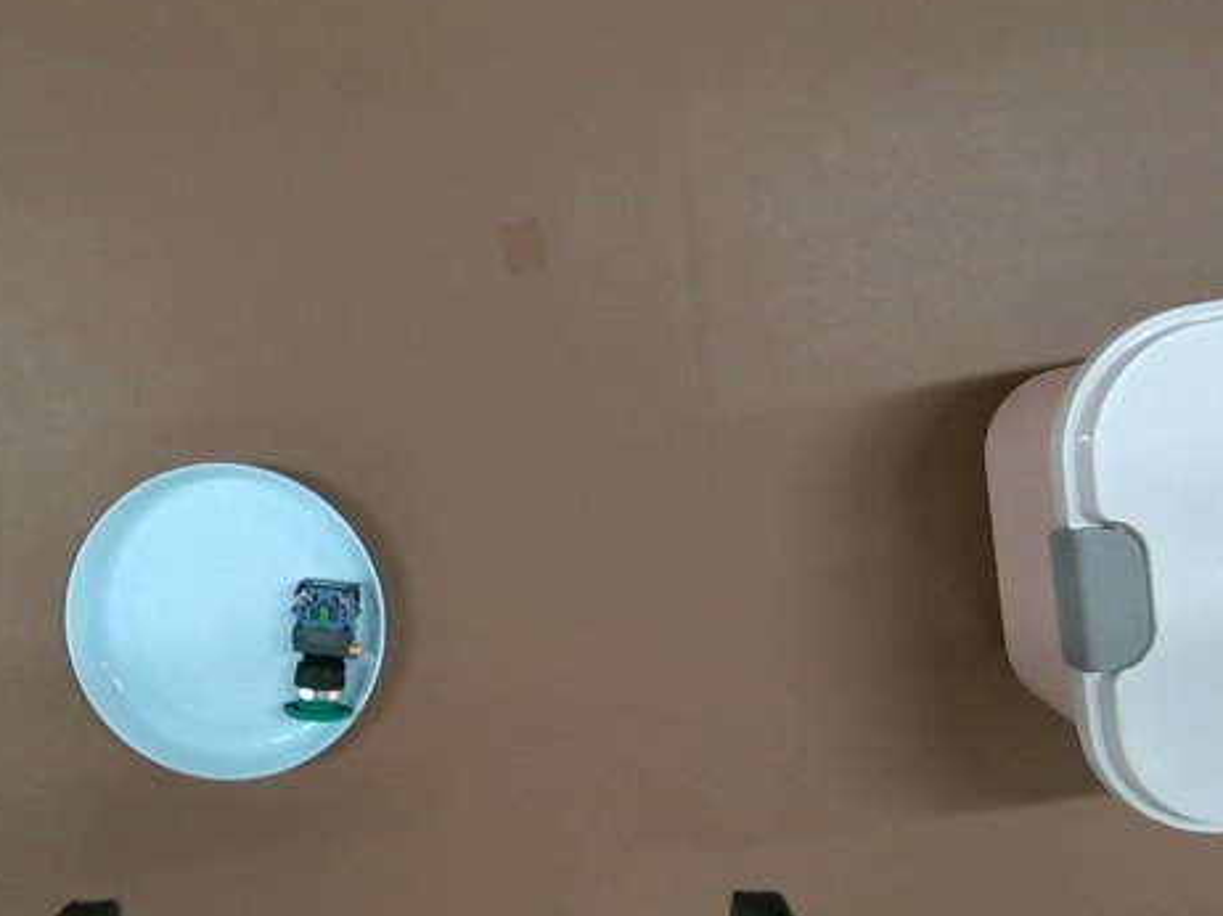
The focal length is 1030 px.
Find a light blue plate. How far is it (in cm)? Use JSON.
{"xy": [186, 573], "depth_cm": 60.3}
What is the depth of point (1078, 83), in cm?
57.0
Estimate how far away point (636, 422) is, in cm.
59.2
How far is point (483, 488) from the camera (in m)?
0.597
